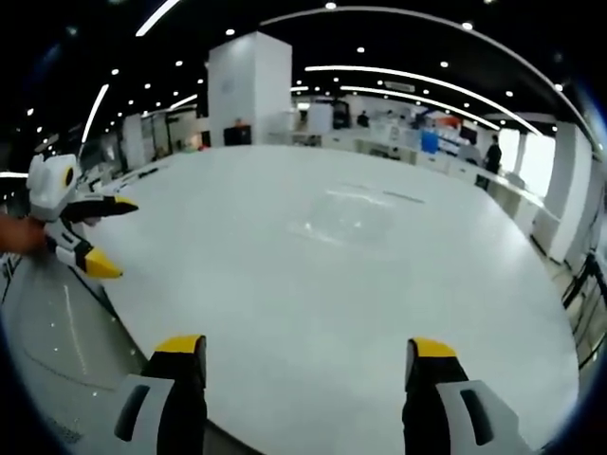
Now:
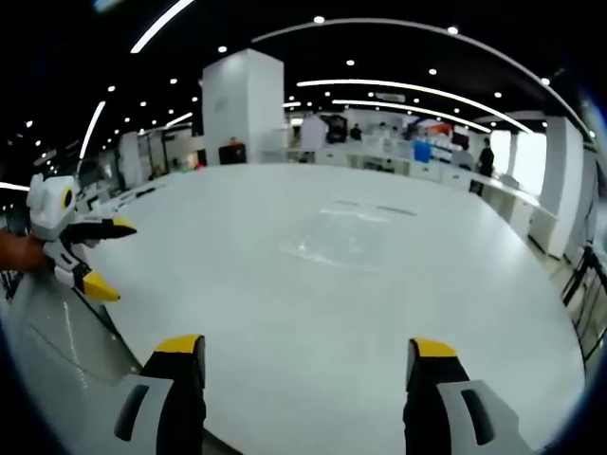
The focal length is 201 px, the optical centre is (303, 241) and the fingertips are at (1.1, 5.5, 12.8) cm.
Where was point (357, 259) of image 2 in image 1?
[363, 242]
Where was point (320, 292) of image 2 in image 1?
[325, 273]
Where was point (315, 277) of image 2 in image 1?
[320, 258]
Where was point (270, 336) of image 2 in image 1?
[274, 320]
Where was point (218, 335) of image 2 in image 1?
[221, 317]
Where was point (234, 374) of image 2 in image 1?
[236, 361]
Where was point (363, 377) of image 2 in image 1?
[366, 368]
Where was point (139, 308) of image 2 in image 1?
[141, 287]
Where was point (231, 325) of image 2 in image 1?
[235, 307]
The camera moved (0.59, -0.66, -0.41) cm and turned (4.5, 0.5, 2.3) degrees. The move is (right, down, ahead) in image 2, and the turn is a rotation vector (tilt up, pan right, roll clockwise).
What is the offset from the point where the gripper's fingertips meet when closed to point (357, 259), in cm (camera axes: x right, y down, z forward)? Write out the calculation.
In image 1: (363, 242)
Lens distortion: small
Without the rotation = (363, 242) rotated by (-4.5, -0.5, -2.3) degrees = (362, 255)
Shift in x = 362 - 357 = 5 px, too small to triangulate
Depth: about 30.3 cm
Right of the camera: about 8.4 cm
Down from the camera: about 2.8 cm
Offset = (right, down, depth) - fingertips = (8.4, 2.8, 30.3) - (1.1, 5.5, 12.8) = (7.3, -2.7, 17.5) cm
Between the fingers? no
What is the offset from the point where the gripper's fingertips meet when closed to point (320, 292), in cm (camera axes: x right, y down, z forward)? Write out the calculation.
In image 1: (325, 273)
Lens distortion: small
Without the rotation = (325, 273) rotated by (-4.5, -0.5, -2.3) degrees = (325, 288)
Shift in x = 325 - 320 = 5 px, too small to triangulate
Depth: about 24.7 cm
Right of the camera = (x - centre x) * depth / focal length = (320 - 303) * 24.7 / 201 = 2.1 cm
Down from the camera = (y - centre y) * depth / focal length = (292 - 241) * 24.7 / 201 = 6.3 cm
Offset = (right, down, depth) - fingertips = (2.1, 6.3, 24.7) - (1.1, 5.5, 12.8) = (1.0, 0.8, 11.9) cm
Between the fingers? no
